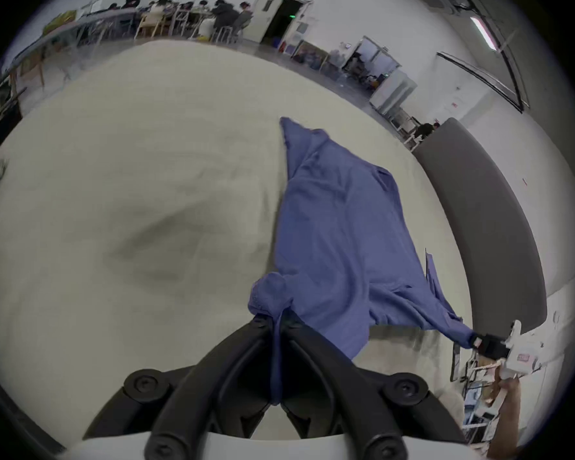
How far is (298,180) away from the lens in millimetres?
294

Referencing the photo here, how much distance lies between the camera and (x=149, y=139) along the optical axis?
0.696 ft

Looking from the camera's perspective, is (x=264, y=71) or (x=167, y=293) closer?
(x=167, y=293)

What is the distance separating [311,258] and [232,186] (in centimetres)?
14.4

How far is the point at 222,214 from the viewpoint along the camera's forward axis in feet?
0.716

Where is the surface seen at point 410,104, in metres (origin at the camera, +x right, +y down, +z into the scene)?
(5.017, -5.049, 5.188)

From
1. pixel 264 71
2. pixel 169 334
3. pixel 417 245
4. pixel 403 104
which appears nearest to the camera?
pixel 169 334

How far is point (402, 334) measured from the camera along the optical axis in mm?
268

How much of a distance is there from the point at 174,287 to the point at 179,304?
1.8cm

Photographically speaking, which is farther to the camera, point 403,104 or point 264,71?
point 403,104

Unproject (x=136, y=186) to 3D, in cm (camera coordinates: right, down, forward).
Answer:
(-19.1, -5.7, 17.7)

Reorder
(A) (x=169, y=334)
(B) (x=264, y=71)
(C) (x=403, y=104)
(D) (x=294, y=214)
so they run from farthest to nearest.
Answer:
(C) (x=403, y=104) > (B) (x=264, y=71) > (D) (x=294, y=214) > (A) (x=169, y=334)

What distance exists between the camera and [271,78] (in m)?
0.559

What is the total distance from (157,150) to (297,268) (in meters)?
0.263

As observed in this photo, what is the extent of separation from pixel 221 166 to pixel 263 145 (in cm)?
10.4

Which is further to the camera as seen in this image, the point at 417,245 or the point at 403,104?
the point at 403,104

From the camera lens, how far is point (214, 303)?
169 mm

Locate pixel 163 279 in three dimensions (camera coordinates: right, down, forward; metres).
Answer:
(-0.124, 0.050, 0.153)

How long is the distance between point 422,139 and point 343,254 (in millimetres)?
5466

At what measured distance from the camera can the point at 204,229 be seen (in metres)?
0.199

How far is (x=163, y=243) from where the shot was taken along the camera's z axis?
0.555 feet

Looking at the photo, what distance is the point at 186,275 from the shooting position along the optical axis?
0.167 metres

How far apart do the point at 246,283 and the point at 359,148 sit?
55.3 centimetres
